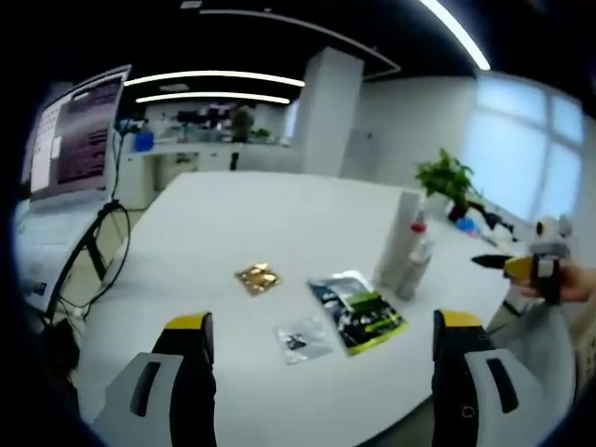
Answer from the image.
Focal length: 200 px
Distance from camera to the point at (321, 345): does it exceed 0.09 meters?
yes
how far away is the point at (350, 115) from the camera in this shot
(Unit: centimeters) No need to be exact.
roughly 268 centimeters
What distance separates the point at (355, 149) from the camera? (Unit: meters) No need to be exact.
roughly 3.41 meters
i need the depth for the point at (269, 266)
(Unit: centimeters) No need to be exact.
roughly 36 centimeters
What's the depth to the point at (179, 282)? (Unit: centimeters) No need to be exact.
roughly 26 centimeters
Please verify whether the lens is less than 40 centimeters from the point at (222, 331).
yes
